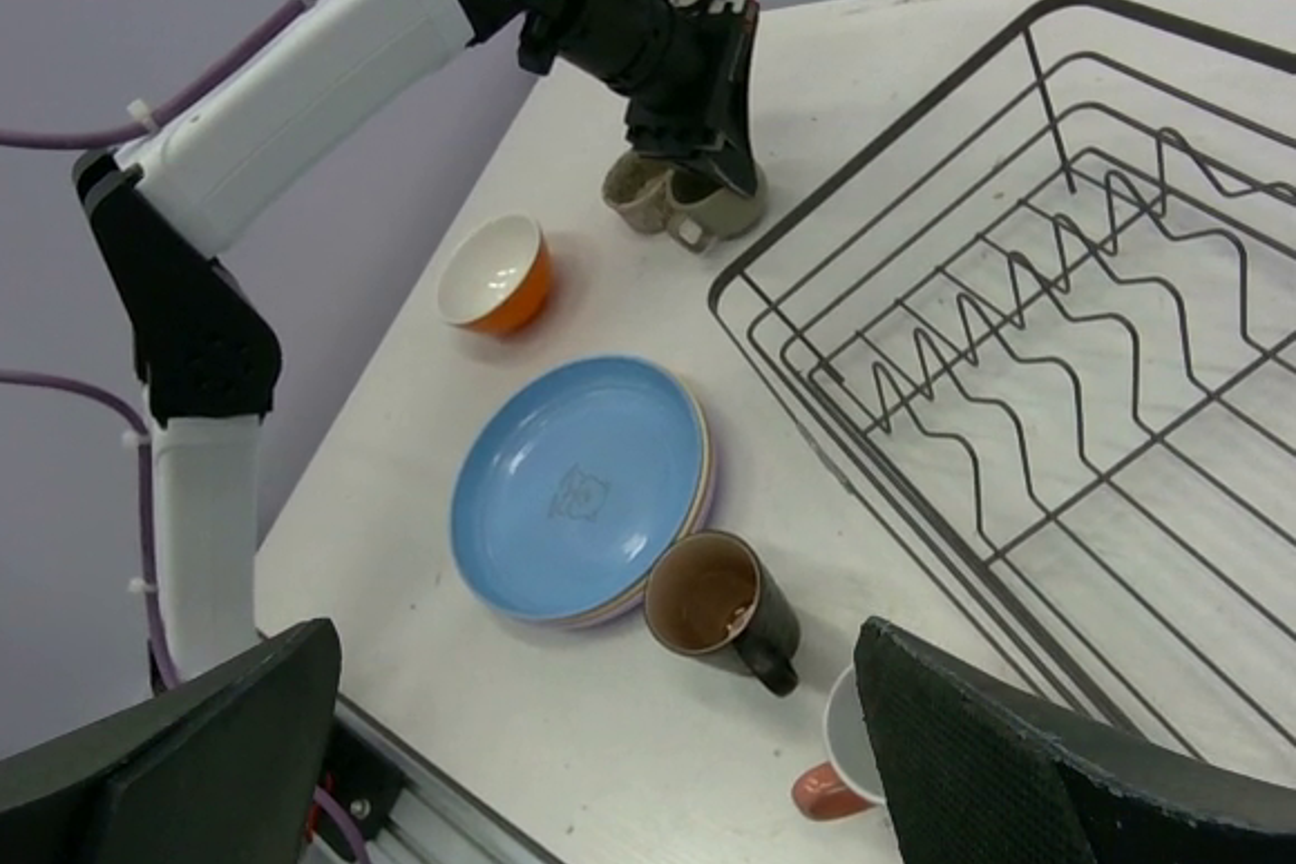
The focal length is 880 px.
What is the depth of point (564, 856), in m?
0.520
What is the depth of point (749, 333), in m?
0.602
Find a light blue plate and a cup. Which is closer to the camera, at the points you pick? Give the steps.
Light blue plate: at (584, 474), depth: about 61.8 cm
Cup: at (718, 608), depth: about 49.7 cm
Comparison: 49.7 < 61.8
Answer: cup
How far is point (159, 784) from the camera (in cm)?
8.7
